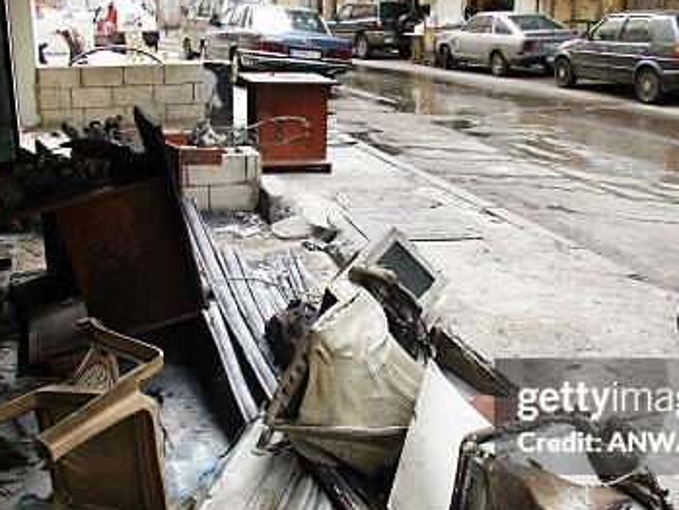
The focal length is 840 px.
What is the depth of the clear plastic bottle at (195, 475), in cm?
359.2
